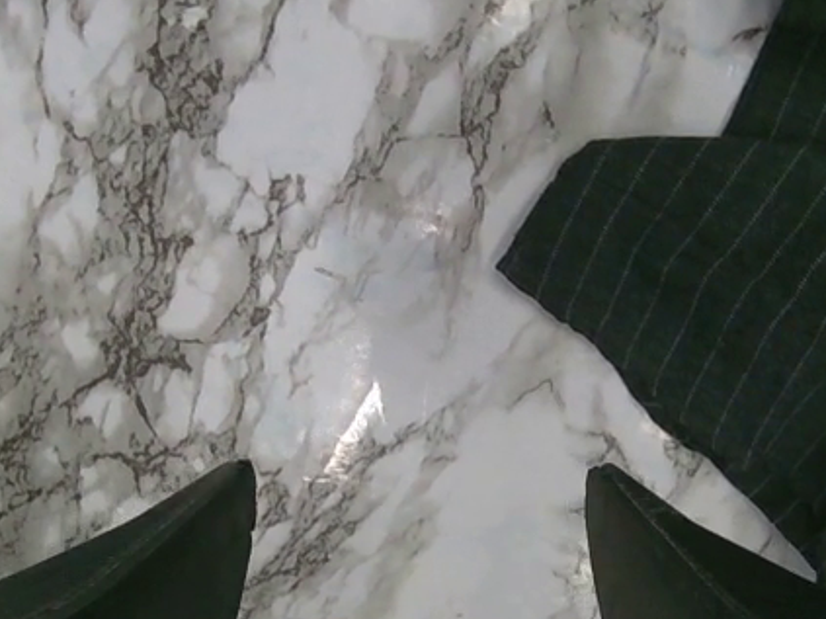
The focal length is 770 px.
The axial distance from the jaws to the cloth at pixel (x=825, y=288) is 7.8cm.
In this image, the cloth sits on the gripper's right.
